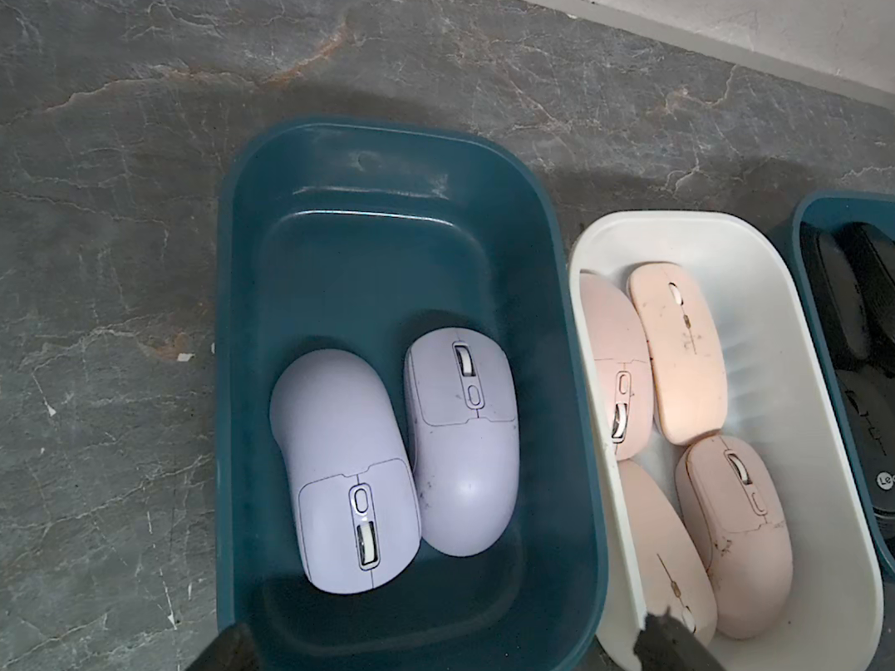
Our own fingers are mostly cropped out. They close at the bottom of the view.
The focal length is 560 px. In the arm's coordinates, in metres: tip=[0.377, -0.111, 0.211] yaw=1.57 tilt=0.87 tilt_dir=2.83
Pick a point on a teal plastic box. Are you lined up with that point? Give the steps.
Teal plastic box: pixel (406, 153)
Going straight down, the gripper lands at: (318, 596)
Gap right in the image: about 0.023 m
Gap up in the image: about 0.203 m
Image right, in the arm's axes = (cos(yaw), sin(yaw)) = (cos(1.57), sin(1.57)) = (0.001, 1.000)
Image up, in the arm's axes = (-sin(yaw), cos(yaw)) = (-1.000, 0.001)
Move = gap right * image right + gap up * image up = 0.023 * (0.001, 1.000) + 0.203 * (-1.000, 0.001) = (-0.203, 0.023) m
New position = tip + move = (0.377, -0.111) + (-0.203, 0.023) = (0.174, -0.088) m
Distance to move = sqrt((-0.203)^2 + 0.023^2) = 0.204 m
Lined up (within 0.02 m)? 0.204 >= 0.02, so no
